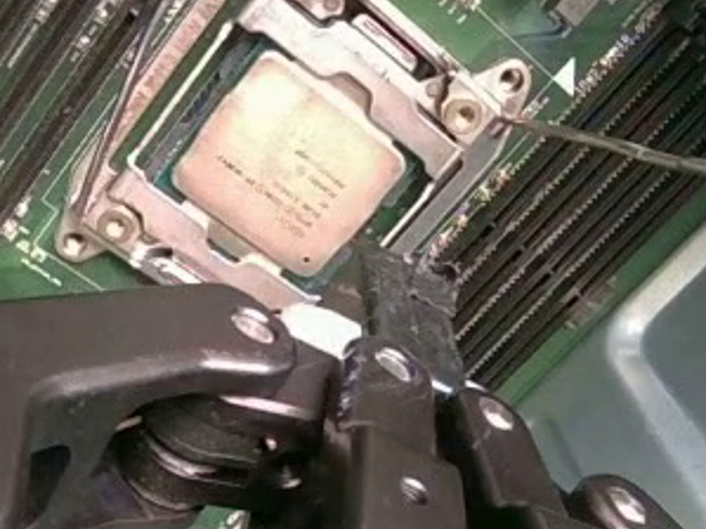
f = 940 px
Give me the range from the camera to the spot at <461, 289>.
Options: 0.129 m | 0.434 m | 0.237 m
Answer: 0.237 m
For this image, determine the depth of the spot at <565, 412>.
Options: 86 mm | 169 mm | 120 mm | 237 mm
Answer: 237 mm
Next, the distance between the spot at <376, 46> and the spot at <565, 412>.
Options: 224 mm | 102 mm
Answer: 102 mm
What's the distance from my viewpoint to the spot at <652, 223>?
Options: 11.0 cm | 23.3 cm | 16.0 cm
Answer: 23.3 cm
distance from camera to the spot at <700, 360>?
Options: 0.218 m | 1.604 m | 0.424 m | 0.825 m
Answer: 0.218 m
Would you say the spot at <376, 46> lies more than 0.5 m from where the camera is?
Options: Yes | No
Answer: No
